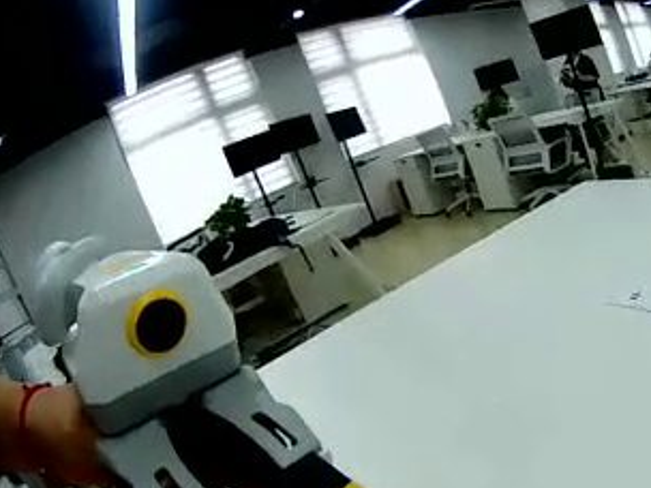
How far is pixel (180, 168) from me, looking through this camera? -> 177.4 in.
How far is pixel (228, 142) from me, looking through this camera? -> 184.4 in.
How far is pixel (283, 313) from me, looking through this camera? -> 142.0 in.
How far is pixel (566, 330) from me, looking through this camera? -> 20.4 in.
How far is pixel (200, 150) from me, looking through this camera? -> 180.3 in.
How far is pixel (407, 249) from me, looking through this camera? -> 159.0 in.
